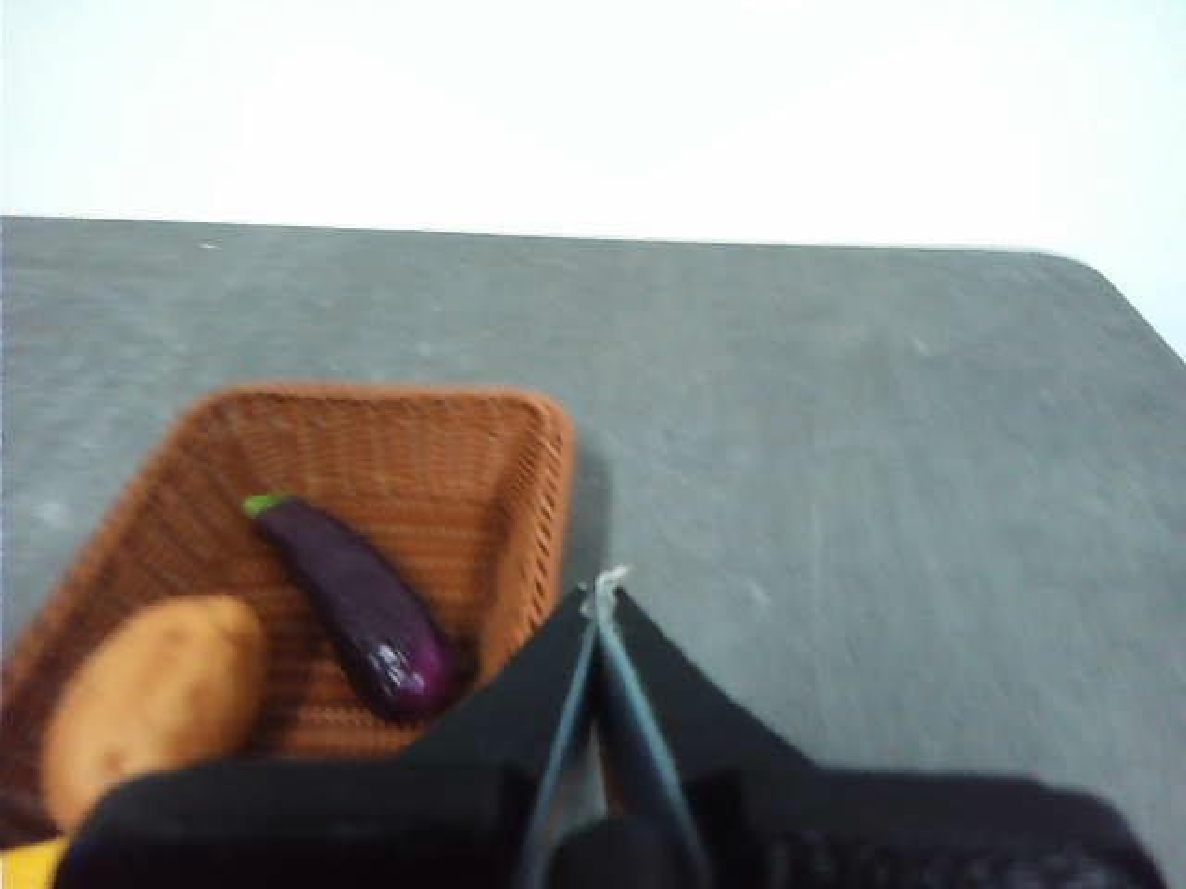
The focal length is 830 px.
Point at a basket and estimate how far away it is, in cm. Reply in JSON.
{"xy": [369, 397], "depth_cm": 42.9}
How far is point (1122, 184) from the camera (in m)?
0.693
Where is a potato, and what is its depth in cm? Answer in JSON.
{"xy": [160, 701], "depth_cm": 28.2}
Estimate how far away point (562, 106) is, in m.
0.661
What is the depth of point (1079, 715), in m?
0.366
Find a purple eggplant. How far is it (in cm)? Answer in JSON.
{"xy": [353, 602], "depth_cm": 34.1}
